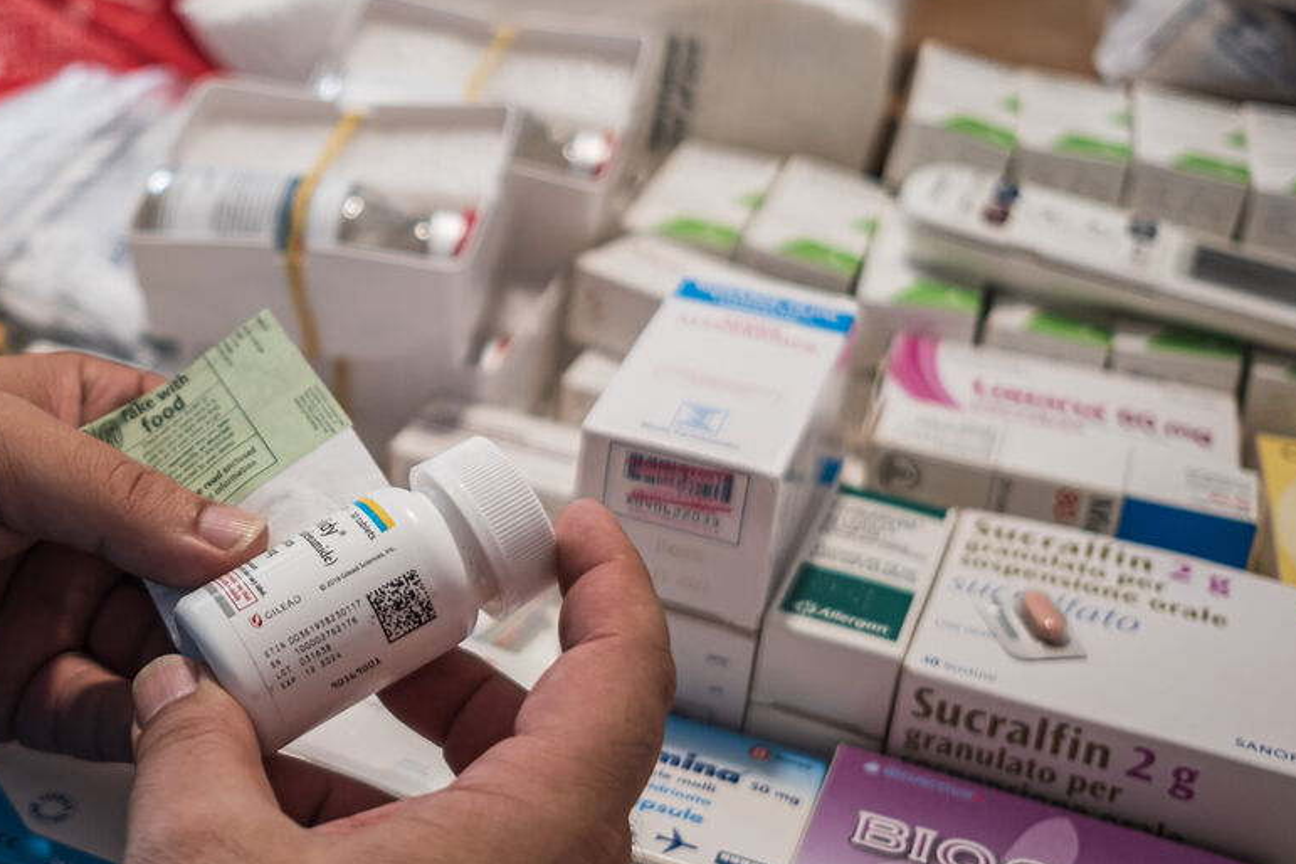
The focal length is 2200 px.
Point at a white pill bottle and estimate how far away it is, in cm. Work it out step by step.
Position in the image: (374, 590)
Opposite edges: (219, 676), (537, 500)
Span in pixels = sqrt((537 - 219)**2 + (676 - 500)**2) = 363 px
Actual span ~ 7.9 cm
Depth = focal length * actual span / span in pixels = 2200 * 7.9 / 363 = 47.9 cm
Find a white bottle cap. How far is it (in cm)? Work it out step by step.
Position in the image: (496, 520)
Opposite edges: (453, 447), (538, 594)
Span in pixels = sqrt((538 - 453)**2 + (594 - 447)**2) = 170 px
Actual span ~ 3.8 cm
Depth = focal length * actual span / span in pixels = 2200 * 3.8 / 170 = 49.2 cm
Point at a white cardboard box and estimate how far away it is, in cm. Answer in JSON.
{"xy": [1135, 690], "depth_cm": 55.8}
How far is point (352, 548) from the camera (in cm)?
47.6
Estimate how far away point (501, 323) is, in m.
0.734
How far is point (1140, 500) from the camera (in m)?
0.626
